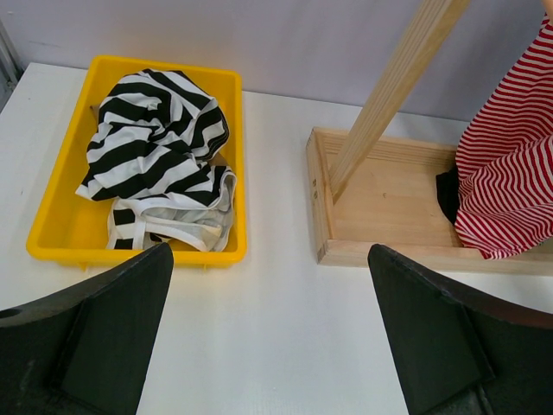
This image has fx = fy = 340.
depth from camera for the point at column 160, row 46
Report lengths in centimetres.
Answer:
58.6 cm
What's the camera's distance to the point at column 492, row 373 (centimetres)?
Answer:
6.7 cm
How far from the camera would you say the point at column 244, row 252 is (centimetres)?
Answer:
42.0 cm
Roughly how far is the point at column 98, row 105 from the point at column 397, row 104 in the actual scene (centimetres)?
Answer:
44.7 cm
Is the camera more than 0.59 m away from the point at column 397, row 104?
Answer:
nope
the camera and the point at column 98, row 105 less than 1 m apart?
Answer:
yep
